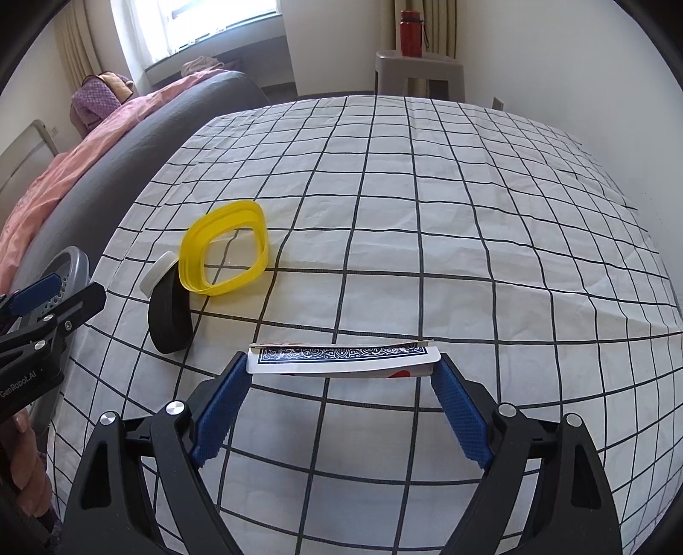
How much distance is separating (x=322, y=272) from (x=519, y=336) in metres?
0.130

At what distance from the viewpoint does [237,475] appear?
103mm

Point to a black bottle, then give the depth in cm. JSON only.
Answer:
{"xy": [169, 316], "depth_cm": 13.3}

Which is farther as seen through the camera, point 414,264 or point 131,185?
point 131,185

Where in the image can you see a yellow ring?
(223, 252)

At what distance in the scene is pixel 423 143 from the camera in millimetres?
252

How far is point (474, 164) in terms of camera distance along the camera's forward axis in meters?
0.225

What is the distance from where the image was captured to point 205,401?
0.231ft

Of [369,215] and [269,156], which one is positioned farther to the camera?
[269,156]

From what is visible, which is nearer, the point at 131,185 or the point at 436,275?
the point at 436,275

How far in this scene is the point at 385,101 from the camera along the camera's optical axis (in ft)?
1.100

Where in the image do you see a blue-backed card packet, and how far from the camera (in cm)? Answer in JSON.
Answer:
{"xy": [341, 360], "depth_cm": 10.7}

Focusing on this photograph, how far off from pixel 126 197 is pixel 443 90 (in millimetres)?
1092

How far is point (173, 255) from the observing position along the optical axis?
0.164m

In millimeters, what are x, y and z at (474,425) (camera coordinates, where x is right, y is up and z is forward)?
(42, -44, 67)

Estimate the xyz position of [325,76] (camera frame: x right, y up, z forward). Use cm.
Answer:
(-11.0, 144.9, 139.1)

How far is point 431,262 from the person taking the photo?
0.158m

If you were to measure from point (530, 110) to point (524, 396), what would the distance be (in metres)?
0.915

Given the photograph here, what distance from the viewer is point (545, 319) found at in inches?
5.14

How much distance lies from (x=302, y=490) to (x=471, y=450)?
8.5 centimetres
